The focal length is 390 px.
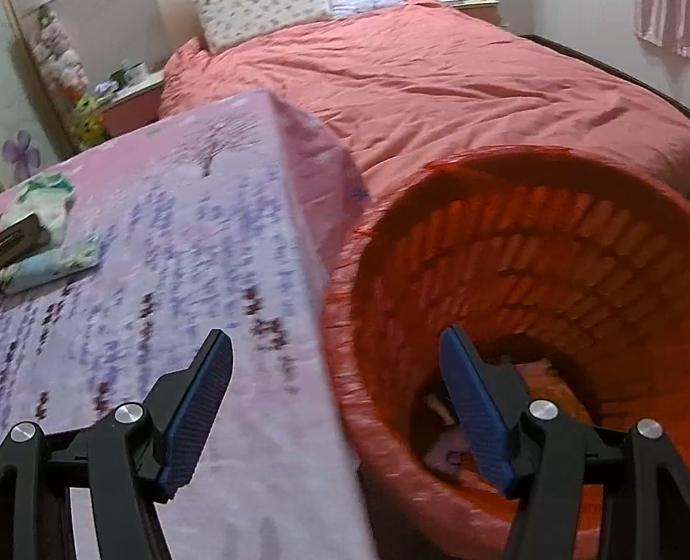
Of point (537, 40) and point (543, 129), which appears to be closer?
point (543, 129)

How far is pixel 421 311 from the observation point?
13.18 inches

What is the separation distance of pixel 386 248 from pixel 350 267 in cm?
4.5

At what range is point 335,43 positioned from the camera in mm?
1439

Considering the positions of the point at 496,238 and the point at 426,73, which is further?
the point at 426,73

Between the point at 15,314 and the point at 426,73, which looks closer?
the point at 15,314

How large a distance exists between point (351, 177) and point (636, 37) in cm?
247.4

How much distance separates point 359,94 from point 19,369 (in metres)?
1.042

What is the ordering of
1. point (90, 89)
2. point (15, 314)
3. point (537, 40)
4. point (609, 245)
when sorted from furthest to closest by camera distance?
1. point (537, 40)
2. point (90, 89)
3. point (609, 245)
4. point (15, 314)

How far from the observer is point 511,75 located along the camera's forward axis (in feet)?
3.176

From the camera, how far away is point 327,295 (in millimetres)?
219

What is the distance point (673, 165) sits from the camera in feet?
2.126

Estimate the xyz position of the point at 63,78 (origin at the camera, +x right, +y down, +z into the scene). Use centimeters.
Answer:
(-157.5, -107.0, 155.0)

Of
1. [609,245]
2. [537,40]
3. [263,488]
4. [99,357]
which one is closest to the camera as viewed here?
[263,488]

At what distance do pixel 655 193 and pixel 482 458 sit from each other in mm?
269

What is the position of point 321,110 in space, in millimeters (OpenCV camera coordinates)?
(-62, -445, 968)

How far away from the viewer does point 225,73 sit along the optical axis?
4.533 feet

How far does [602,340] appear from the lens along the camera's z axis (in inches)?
12.87

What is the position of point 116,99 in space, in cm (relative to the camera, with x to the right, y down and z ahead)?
(-121.8, -92.5, 166.2)

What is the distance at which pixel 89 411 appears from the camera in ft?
0.573

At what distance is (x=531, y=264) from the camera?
0.343 metres

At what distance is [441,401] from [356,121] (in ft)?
2.356

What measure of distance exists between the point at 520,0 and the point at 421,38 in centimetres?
177.0
